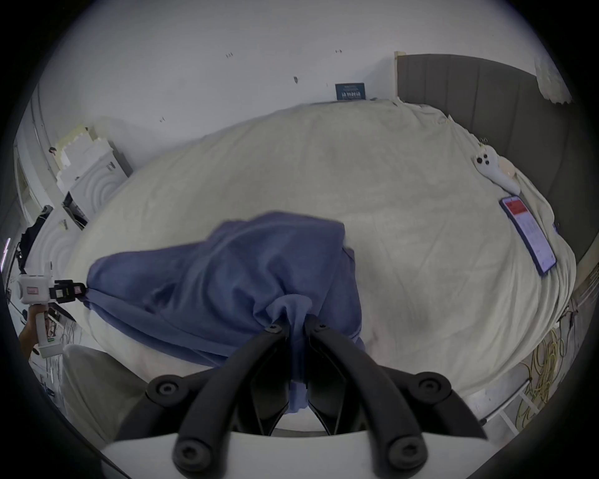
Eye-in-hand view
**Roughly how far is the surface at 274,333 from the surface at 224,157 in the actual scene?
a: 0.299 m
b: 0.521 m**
b

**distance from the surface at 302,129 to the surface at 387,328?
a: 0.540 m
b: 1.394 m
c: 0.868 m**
a

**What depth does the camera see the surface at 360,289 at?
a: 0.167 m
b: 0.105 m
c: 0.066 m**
a

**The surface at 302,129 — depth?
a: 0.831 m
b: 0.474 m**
b

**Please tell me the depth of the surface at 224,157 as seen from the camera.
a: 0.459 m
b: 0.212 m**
a

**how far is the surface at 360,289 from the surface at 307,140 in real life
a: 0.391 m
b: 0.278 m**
a

